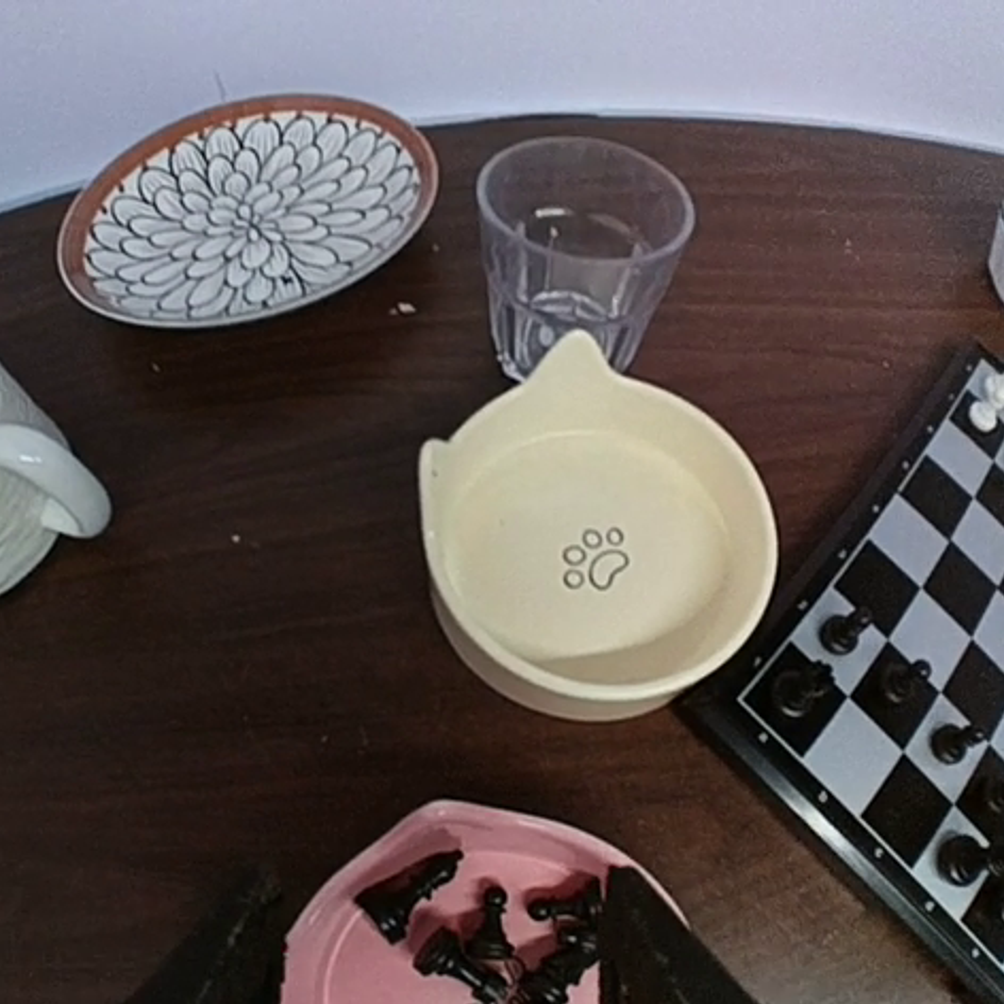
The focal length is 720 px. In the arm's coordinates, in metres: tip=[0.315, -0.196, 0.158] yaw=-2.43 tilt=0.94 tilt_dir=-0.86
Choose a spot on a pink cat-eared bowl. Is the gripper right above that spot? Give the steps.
Pink cat-eared bowl: at (343, 973)
Going straight down, the gripper lands at: (446, 901)
Error right in the picture: about -0.033 m
Error up in the picture: about -0.026 m
Picture right, in the arm's axes = (cos(yaw), sin(yaw)) = (cos(-2.43), sin(-2.43)) = (-0.757, -0.653)
Picture up, in the arm's axes = (-sin(yaw), cos(yaw)) = (0.653, -0.757)
Move = error right * picture right + error up * picture up = -0.033 * (-0.757, -0.653) + (-0.026) * (0.653, -0.757) = (0.008, 0.041) m
New position = tip + move = (0.315, -0.196) + (0.008, 0.041) = (0.323, -0.155) m
Distance to move = sqrt(0.008^2 + 0.041^2) = 0.042 m
Lined up (within 0.02 m)? 0.042 >= 0.02, so no
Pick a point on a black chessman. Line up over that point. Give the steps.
Black chessman: at (390, 902)
Going straight down, the gripper lands at: (446, 901)
Error right in the picture: about -0.018 m
Error up in the picture: about -0.001 m
Picture right, in the arm's axes = (cos(yaw), sin(yaw)) = (cos(-2.43), sin(-2.43)) = (-0.757, -0.653)
Picture up, in the arm's axes = (-sin(yaw), cos(yaw)) = (0.653, -0.757)
Move = error right * picture right + error up * picture up = -0.018 * (-0.757, -0.653) + (-0.001) * (0.653, -0.757) = (0.013, 0.013) m
New position = tip + move = (0.315, -0.196) + (0.013, 0.013) = (0.328, -0.183) m
Distance to move = sqrt(0.013^2 + 0.013^2) = 0.018 m
Lined up before the move (within 0.02 m)? 0.018 < 0.02, so yes
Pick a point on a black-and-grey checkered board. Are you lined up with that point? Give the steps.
Black-and-grey checkered board: at (977, 583)
Going straight down, the gripper lands at: (446, 901)
Error right in the picture: about 0.229 m
Error up in the picture: about 0.103 m
Picture right, in the arm's axes = (cos(yaw), sin(yaw)) = (cos(-2.43), sin(-2.43)) = (-0.757, -0.653)
Picture up, in the arm's axes = (-sin(yaw), cos(yaw)) = (0.653, -0.757)
Move = error right * picture right + error up * picture up = 0.229 * (-0.757, -0.653) + 0.103 * (0.653, -0.757) = (-0.106, -0.228) m
New position = tip + move = (0.315, -0.196) + (-0.106, -0.228) = (0.209, -0.424) m
Distance to move = sqrt((-0.106)^2 + (-0.228)^2) = 0.251 m
Lined up (within 0.02 m)? 0.251 >= 0.02, so no
